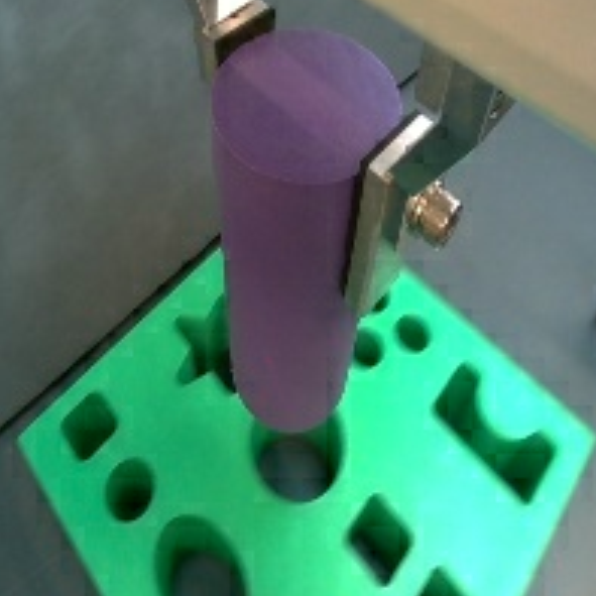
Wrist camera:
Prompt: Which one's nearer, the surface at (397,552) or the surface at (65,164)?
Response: The surface at (397,552).

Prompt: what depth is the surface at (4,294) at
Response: Approximately 30.0 centimetres.

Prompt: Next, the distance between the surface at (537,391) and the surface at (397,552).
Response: Approximately 10.8 centimetres.

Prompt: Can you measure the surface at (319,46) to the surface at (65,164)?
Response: Approximately 25.3 centimetres.

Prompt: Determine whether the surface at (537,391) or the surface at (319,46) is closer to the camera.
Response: The surface at (319,46).

